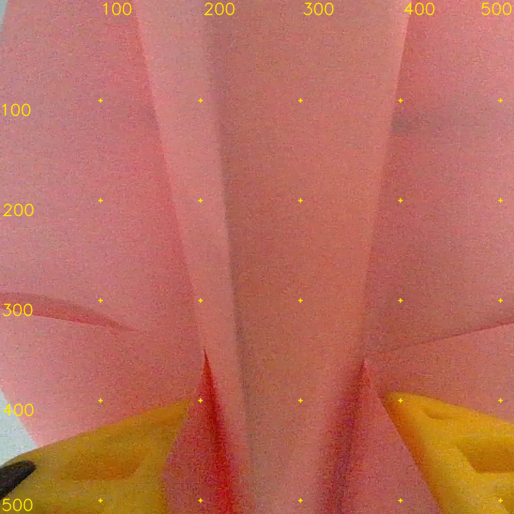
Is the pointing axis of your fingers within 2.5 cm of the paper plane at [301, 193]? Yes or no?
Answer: No
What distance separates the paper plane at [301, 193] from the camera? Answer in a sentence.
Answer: Seen from the camera, the paper plane at [301, 193] lies at a depth of 7.8 cm.
